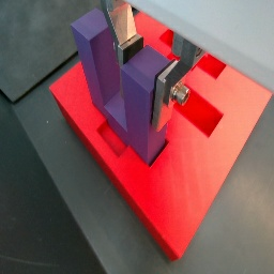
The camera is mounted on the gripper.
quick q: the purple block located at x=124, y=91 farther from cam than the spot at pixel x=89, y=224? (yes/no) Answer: no
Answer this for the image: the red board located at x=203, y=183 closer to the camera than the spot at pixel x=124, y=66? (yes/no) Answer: no
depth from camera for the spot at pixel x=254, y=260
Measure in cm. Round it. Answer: 19
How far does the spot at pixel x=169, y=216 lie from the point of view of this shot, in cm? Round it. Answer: 16
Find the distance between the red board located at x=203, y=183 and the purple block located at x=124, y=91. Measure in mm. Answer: 105
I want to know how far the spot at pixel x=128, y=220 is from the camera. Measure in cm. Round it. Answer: 21
